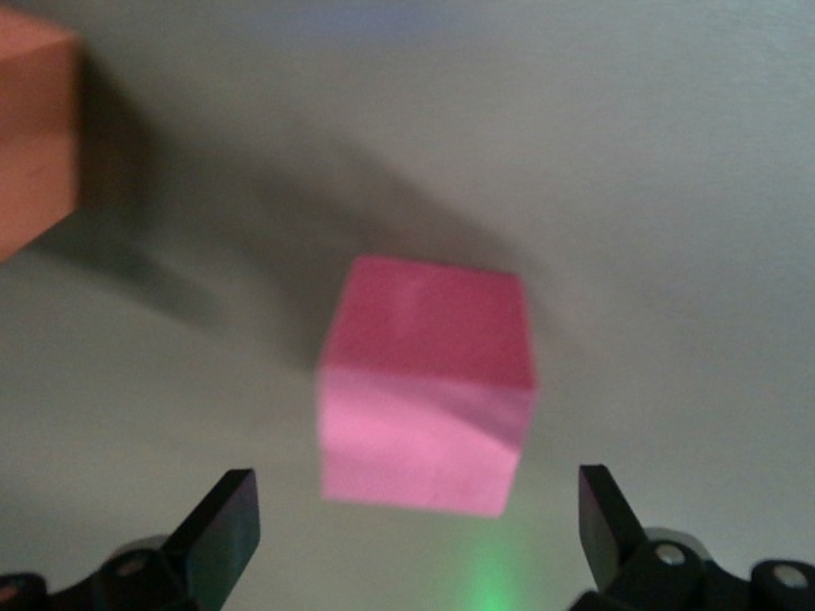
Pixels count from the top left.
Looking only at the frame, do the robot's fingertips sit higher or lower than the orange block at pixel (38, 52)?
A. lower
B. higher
A
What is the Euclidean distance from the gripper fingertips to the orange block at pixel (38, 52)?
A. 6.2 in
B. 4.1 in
A
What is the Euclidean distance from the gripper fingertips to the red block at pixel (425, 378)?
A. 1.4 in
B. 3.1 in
A
